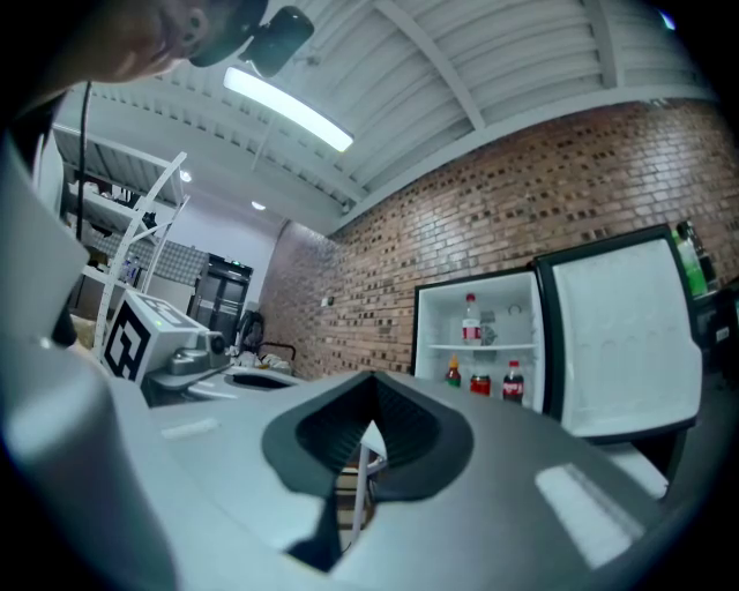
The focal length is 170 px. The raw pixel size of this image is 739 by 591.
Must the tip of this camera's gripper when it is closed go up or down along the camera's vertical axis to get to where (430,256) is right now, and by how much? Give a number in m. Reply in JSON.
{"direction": "up", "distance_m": 0.262}

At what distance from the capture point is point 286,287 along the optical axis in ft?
11.171

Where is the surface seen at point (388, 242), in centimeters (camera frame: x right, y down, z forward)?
(15.7, -39.1, 148.2)

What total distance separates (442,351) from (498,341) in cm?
22.3

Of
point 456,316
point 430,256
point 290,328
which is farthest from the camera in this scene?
point 290,328

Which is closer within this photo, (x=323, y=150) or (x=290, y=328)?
(x=323, y=150)

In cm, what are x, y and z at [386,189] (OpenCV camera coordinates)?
(17.3, -107.7, 176.9)

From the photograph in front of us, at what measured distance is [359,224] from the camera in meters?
1.944

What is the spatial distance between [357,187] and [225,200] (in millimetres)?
5634

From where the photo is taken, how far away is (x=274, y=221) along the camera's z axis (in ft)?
18.865

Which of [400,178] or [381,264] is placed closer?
[381,264]

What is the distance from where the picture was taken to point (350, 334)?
1.502 metres

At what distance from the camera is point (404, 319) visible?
113.9 centimetres

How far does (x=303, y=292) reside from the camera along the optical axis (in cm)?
262.1

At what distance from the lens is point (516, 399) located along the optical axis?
1.155ft

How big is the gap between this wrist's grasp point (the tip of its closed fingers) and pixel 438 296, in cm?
58.9

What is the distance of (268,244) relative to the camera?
559.1 cm

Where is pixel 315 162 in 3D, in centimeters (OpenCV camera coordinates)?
(-62.8, -144.8, 171.2)

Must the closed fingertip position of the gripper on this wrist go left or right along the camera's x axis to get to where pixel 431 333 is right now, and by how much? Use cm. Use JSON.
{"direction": "right", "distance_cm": 23.7}

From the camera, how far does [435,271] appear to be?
41.85 inches

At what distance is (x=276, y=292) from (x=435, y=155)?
13.763 ft

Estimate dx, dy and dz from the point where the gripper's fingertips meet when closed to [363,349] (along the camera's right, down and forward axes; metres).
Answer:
(-0.051, 0.431, 1.230)

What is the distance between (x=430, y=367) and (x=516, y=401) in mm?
307

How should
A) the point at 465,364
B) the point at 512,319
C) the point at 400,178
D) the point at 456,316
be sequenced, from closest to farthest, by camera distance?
the point at 512,319
the point at 465,364
the point at 456,316
the point at 400,178

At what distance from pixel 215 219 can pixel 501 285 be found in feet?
23.220

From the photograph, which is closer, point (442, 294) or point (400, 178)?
point (442, 294)

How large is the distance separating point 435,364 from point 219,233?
6756 millimetres
